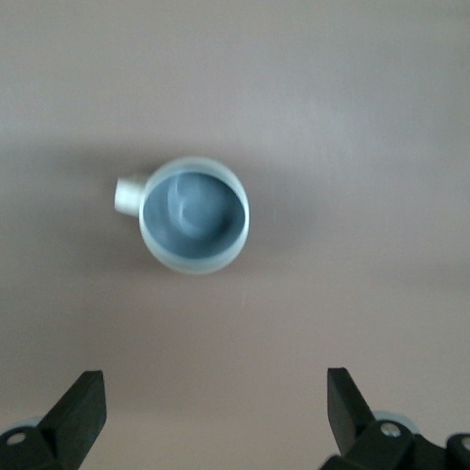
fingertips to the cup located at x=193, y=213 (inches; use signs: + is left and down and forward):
[1.4, -2.3, 8.4]
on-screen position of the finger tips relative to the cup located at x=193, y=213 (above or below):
below
